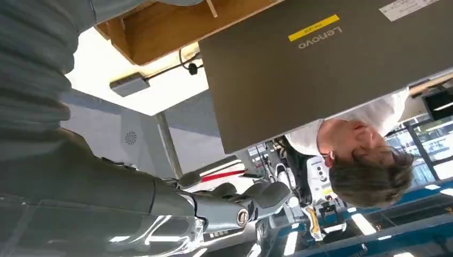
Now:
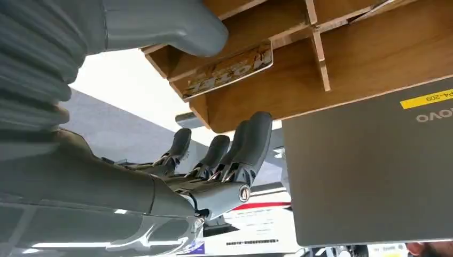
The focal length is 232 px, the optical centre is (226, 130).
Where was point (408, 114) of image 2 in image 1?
[294, 45]
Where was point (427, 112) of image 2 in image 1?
[304, 40]
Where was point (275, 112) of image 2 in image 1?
[181, 40]
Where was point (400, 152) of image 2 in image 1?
[289, 72]
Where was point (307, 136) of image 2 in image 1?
[225, 74]
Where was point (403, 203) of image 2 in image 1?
[291, 106]
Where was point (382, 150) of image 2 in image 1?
[278, 73]
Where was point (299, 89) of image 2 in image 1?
[197, 20]
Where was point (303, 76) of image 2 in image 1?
[199, 10]
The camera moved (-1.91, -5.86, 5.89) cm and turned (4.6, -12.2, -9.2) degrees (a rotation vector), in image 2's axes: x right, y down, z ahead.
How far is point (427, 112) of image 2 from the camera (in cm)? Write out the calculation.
Match in image 1: (304, 40)
Lens distortion: small
Without the rotation = (304, 40) rotated by (-4.6, 12.2, 9.2) degrees = (375, 71)
Shift in x = 375 − 427 = -52 px
Pixels from centre = 375 − 226 = 149 px
Depth = (focal length × move right − pixels from centre × move ahead) / shift = (232 × (-1.91) − 149 × 5.89) / (-52) = (-443.12 − 877.61) / (-52) = -1320.73 / (-52) = 25.4 cm
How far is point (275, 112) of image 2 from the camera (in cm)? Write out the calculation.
Match in image 1: (181, 40)
Lens distortion: small
Without the rotation = (181, 40) rotated by (-4.6, 12.2, 9.2) degrees = (244, 60)
Shift in y = 60 − 112 = -52 px
Pixels from centre = 60 − 130 = -70 px
Depth = (focal length × move down − pixels from centre × move ahead) / shift = (232 × (-5.86) − (-70) × 5.89) / (-52) = (-1359.52 − (-412.3)) / (-52) = -947.22 / (-52) = 18.2 cm
